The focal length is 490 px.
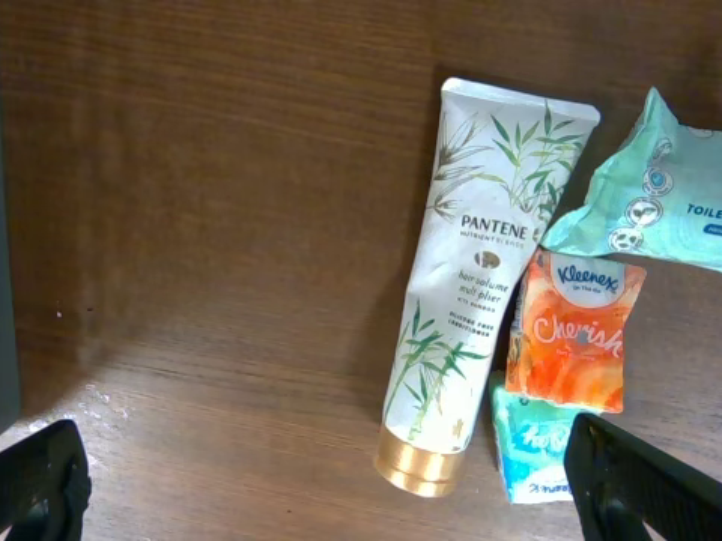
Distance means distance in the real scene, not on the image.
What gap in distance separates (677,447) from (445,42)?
266mm

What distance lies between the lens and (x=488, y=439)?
303mm

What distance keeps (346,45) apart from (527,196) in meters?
0.12

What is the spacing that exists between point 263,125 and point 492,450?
236 millimetres

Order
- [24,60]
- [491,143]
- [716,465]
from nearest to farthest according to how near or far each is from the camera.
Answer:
[491,143] < [24,60] < [716,465]

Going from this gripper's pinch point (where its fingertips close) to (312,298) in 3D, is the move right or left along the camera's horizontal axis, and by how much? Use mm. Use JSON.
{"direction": "left", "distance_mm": 22}

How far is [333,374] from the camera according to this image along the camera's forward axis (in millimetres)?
300

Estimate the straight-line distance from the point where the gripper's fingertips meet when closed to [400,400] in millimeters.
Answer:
174

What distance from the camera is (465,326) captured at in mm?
245

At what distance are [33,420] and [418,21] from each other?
0.35 metres

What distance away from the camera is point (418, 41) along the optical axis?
25.2cm

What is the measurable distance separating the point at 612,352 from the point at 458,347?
2.86 inches

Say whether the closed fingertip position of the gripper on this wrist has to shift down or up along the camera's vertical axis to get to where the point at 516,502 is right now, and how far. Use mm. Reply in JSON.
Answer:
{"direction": "down", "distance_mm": 99}

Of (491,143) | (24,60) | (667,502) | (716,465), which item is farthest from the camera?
(716,465)

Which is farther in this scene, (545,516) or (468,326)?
(545,516)

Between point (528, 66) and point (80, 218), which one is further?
point (80, 218)

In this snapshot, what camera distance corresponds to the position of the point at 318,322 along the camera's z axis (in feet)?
0.96

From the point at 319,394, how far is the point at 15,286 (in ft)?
0.68

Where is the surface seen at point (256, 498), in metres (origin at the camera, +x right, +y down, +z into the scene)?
(-0.071, 0.155, 0.326)

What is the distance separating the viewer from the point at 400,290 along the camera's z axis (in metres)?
0.28

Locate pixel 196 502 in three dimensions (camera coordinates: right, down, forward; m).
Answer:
(-0.115, 0.162, 0.331)

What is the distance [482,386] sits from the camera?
0.25 meters

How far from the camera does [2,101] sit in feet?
0.89

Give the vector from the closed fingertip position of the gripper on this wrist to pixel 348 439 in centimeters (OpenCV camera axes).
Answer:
(-0.1, 7.4, 21.6)

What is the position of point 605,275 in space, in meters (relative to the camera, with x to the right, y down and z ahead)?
(0.120, 0.003, 0.247)

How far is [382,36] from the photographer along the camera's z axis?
25.2cm

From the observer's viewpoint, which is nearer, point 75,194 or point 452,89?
point 452,89
